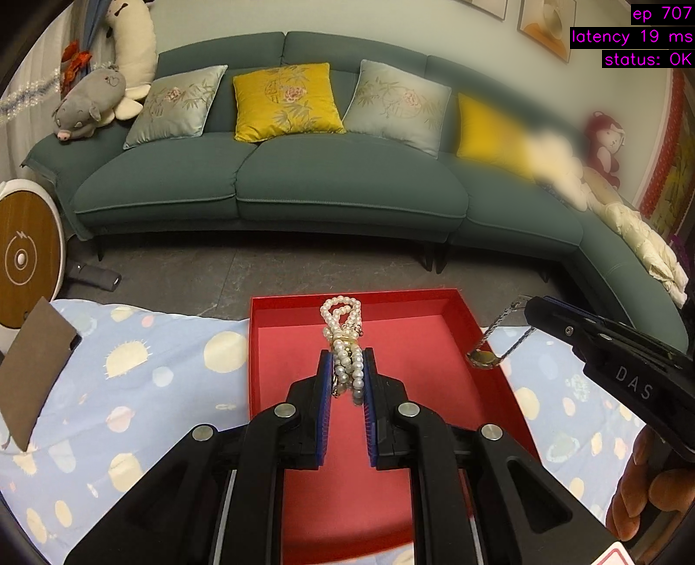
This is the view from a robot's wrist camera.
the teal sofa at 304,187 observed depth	0.68 meters
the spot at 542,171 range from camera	0.98 meters
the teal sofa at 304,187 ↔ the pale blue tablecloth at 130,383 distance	0.62 meters
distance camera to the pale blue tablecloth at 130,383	0.21 meters
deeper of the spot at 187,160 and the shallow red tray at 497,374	the spot at 187,160
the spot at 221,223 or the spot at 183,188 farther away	the spot at 221,223
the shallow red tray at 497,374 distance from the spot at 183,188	0.83 meters
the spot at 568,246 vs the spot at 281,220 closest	the spot at 281,220
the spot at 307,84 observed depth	0.83 meters
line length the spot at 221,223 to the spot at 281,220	0.20 meters
